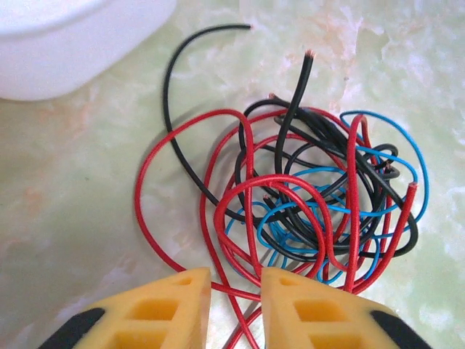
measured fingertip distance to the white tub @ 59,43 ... 4.5 inches.
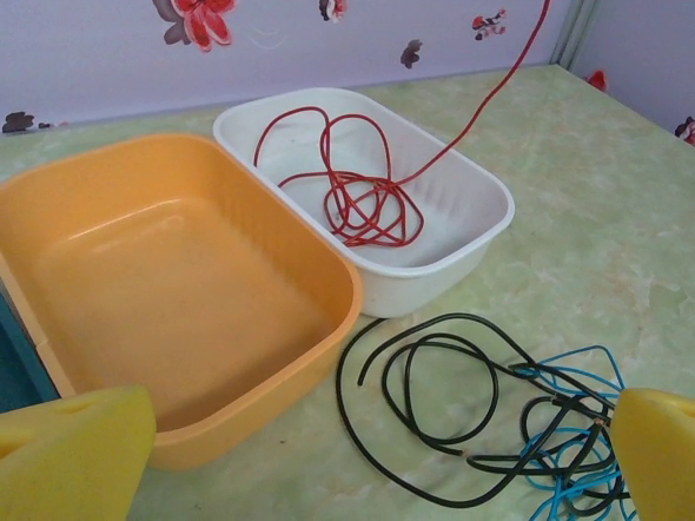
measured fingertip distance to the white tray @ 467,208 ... 12.9 inches.
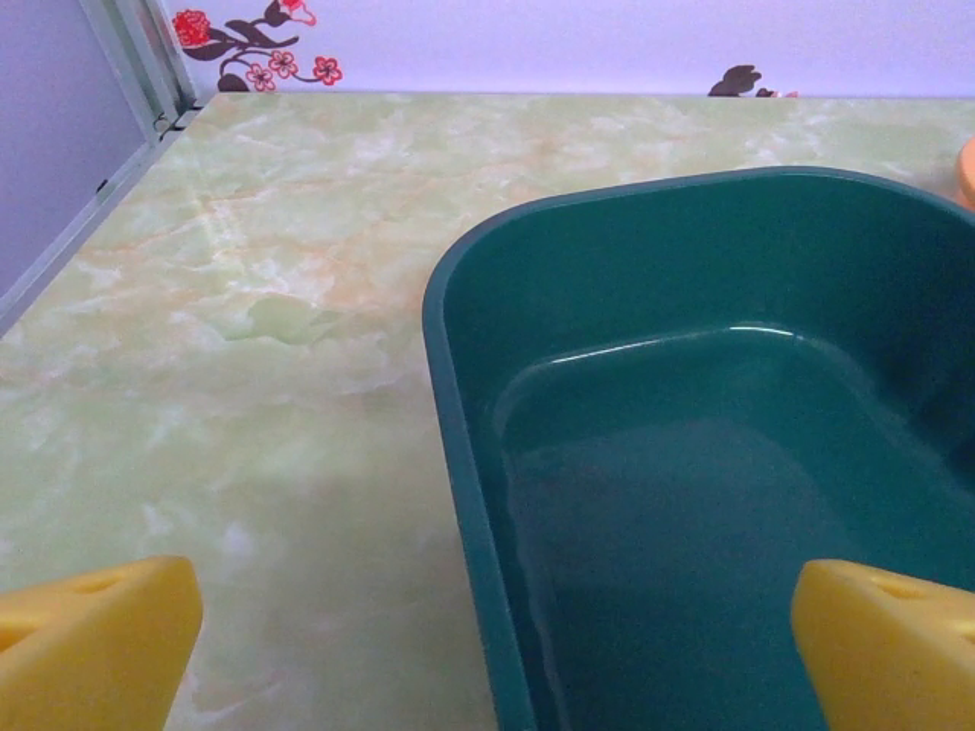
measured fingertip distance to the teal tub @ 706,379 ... 5.5 inches.
